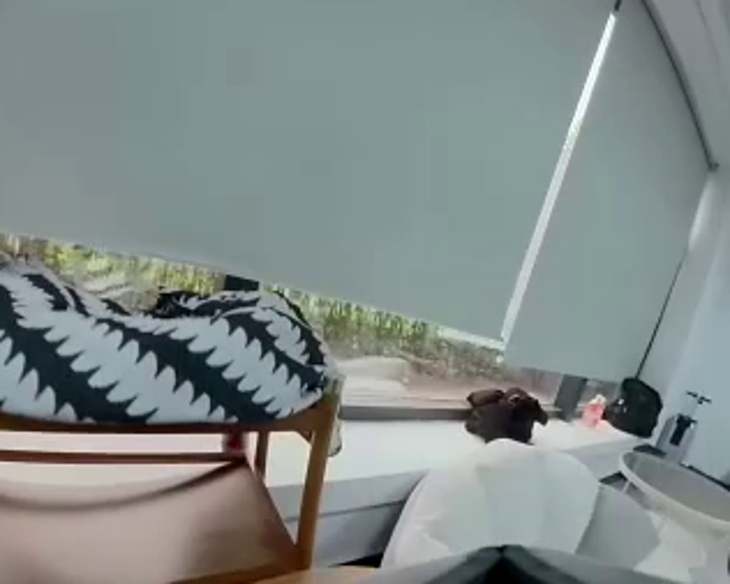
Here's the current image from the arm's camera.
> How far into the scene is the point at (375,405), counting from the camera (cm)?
It's roughly 109.1 cm from the lens.
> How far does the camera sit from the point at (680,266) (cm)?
Around 189.7 cm.
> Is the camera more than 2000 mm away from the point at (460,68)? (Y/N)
N
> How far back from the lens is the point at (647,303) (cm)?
Roughly 172.5 cm from the viewpoint.
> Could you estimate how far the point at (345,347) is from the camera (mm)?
Depth: 1133 mm.
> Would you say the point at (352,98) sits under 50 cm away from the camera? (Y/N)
N
